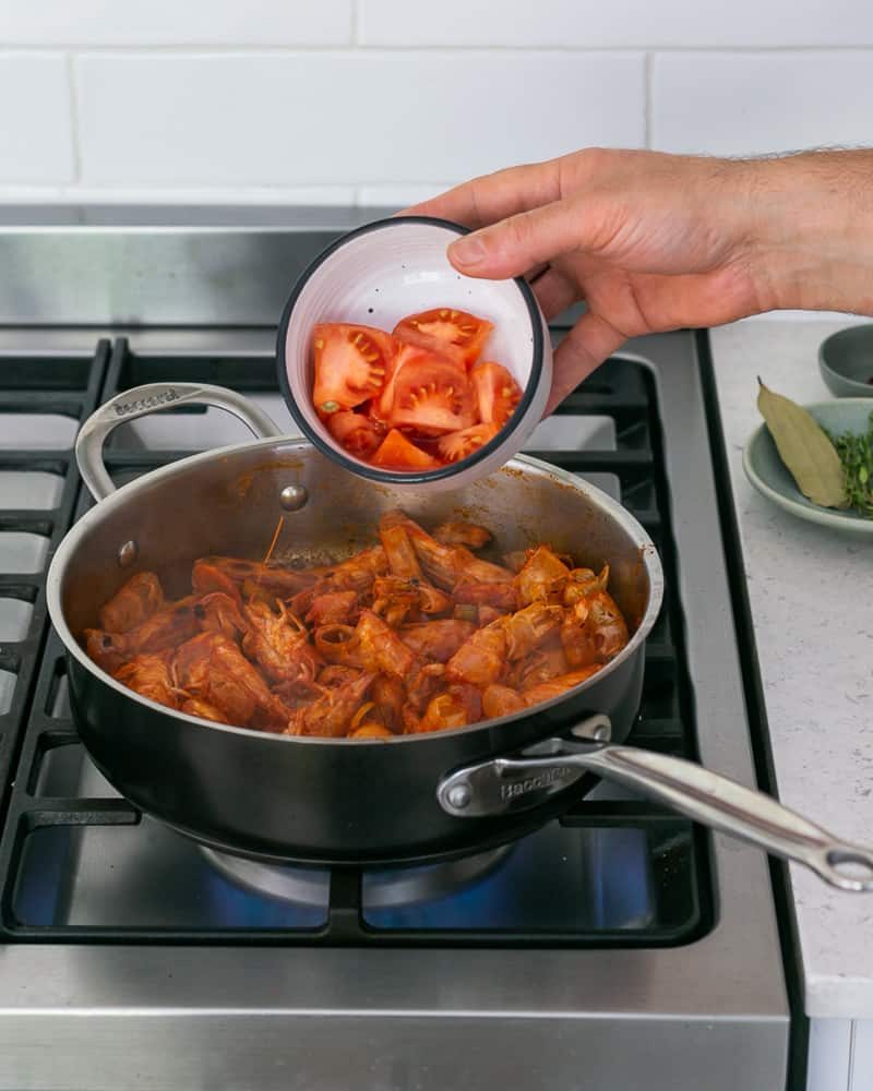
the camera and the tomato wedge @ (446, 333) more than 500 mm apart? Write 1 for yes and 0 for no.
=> 1
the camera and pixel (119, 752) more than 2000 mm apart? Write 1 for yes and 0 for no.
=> 0
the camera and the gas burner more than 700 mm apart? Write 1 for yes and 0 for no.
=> 1
